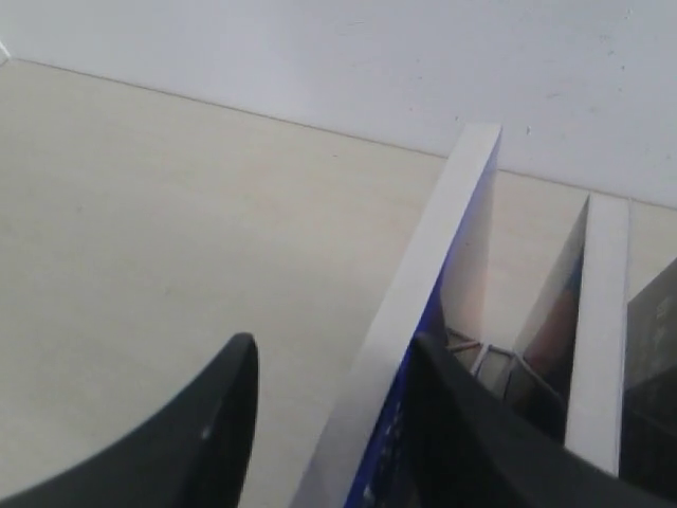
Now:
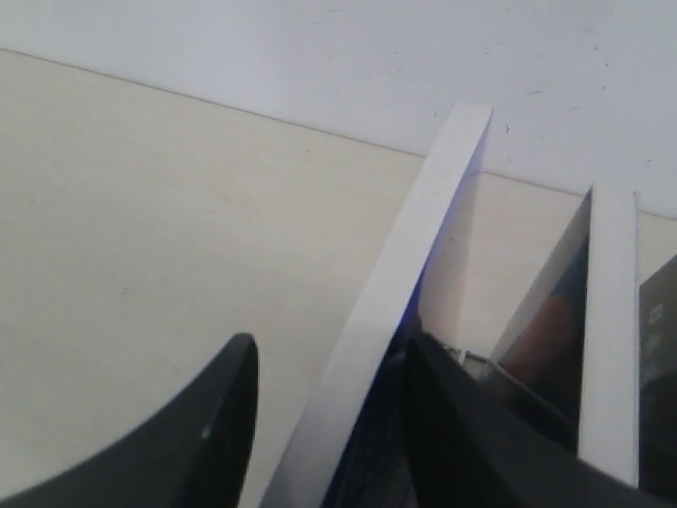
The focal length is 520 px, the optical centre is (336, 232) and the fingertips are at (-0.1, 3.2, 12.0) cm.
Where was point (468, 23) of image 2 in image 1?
[485, 31]
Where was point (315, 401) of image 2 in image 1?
[343, 398]
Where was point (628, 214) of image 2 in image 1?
[623, 221]
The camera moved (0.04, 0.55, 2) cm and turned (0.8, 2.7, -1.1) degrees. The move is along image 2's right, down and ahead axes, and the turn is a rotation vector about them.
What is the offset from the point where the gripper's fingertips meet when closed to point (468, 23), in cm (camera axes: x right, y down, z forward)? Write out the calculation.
Match in image 1: (485, 31)
Lens distortion: small
Corrected for the turn = (485, 31) rotated by (-0.8, -2.7, 1.1) degrees = (462, 44)
Shift in y = 44 - 23 = 21 px
Pixels from centre = 44 - 232 = -188 px
Depth = (focal length × move down - pixels from centre × move ahead) / shift = (520 × 0.55 - (-188) × 2) / 21 = (286 - (-376)) / 21 = 662 / 21 = 31.5 cm
Right of the camera ≈ 7.9 cm
Down from the camera ≈ -12.5 cm
From the fingertips = (right, down, depth) - fingertips = (7.9, -12.5, 31.5) - (-0.1, 3.2, 12.0) = (8.0, -15.7, 19.5) cm
Between the fingers? no
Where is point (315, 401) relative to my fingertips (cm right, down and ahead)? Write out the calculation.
Match in image 1: (343, 398)
Lens distortion: small
Corrected for the turn = (343, 398) rotated by (-0.8, -2.7, 1.1) degrees = (315, 406)
Shift in y = 406 - 401 = 5 px, too small to triangulate
Depth by eye ≈ 10.9 cm
Right of the camera = (x - centre x) × depth / focal length = (315 - 336) × 10.9 / 520 = -0.4 cm
Down from the camera = (y - centre y) × depth / focal length = (401 - 232) × 10.9 / 520 = 3.5 cm
From the fingertips = (right, down, depth) - fingertips = (-0.4, 3.5, 10.9) - (-0.1, 3.2, 12.0) = (-0.3, 0.3, -1.1) cm
Between the fingers? yes
